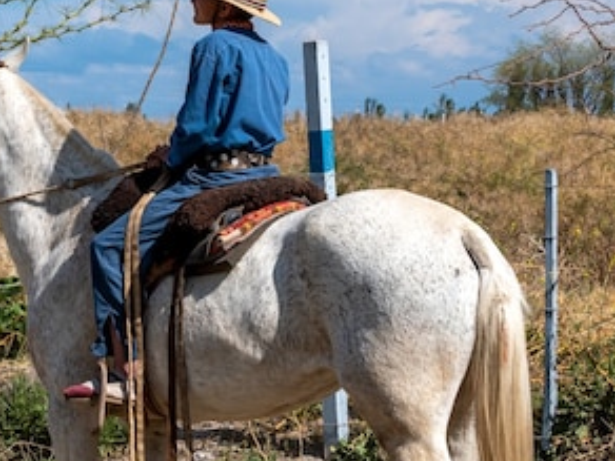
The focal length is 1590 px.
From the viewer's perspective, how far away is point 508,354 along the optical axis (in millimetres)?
5415

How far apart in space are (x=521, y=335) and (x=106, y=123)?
23.1 metres

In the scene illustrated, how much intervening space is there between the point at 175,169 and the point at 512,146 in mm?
18171

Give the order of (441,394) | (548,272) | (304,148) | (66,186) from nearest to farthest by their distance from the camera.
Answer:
1. (441,394)
2. (66,186)
3. (548,272)
4. (304,148)

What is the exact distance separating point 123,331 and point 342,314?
96 centimetres

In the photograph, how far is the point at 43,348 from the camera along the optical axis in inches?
246

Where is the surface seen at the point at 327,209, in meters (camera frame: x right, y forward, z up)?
(0.07, 5.64, 0.07)

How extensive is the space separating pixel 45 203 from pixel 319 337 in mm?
1532

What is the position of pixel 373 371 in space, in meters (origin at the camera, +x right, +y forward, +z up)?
(0.22, 5.38, -0.48)

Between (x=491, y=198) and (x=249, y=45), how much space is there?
1335 centimetres

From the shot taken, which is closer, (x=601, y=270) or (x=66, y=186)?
(x=66, y=186)

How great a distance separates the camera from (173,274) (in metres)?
5.90

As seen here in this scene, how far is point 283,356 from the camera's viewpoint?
569 centimetres

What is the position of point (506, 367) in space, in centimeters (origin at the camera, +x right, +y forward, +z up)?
(67, 542, -46)

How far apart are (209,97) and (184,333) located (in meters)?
0.89

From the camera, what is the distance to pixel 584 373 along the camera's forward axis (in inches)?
377

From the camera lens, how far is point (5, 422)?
10.4 metres

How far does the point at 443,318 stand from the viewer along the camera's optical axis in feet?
17.6

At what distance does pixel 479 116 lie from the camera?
1190 inches

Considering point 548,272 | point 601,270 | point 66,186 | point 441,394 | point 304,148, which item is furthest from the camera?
point 304,148

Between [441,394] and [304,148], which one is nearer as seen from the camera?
[441,394]

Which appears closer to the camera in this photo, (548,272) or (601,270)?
(548,272)

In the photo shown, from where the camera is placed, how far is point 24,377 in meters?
10.7
